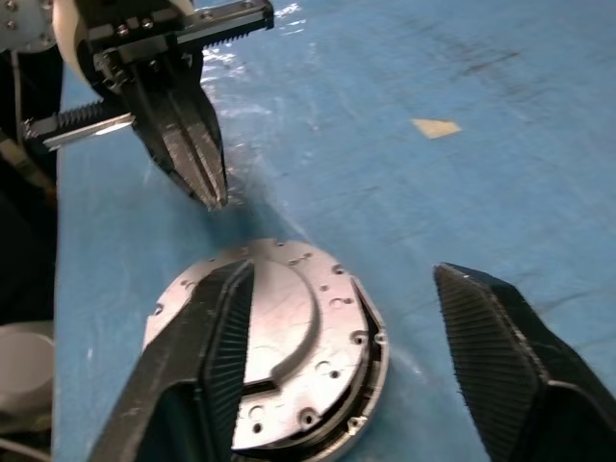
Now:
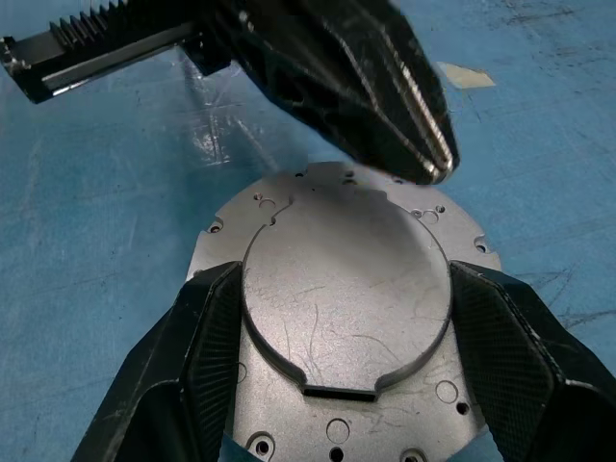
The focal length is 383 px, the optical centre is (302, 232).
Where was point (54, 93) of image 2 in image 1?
moved
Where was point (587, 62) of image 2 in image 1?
[534, 95]
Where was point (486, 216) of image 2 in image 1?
[465, 238]
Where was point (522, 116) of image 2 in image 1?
[485, 152]
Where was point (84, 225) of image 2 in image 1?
hidden
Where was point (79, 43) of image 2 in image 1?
moved
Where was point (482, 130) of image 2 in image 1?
[454, 169]
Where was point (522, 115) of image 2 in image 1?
[485, 150]
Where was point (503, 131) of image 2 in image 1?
[471, 167]
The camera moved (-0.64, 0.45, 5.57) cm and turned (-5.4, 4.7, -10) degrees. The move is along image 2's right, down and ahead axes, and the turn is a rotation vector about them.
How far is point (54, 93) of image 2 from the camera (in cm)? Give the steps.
Same point in image 1: it moved, so can't triangulate
Depth ≈ 9.5 cm
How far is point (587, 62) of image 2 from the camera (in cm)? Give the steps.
Same point in image 1: (534, 95)
Lens distortion: small
Corrected for the turn = (534, 95) rotated by (5.4, -4.7, 10) degrees = (522, 100)
Parallax in x = 522 − 587 = -65 px
Pixels from centre = 522 − 302 = 220 px
Depth = (focal length × move right − pixels from centre × move ahead) ÷ parallax = (383 × (-0.64) − 220 × 5.57) ÷ (-65) = (-245.12 − 1225.4) ÷ (-65) = -1470.52 ÷ (-65) = 22.6 cm
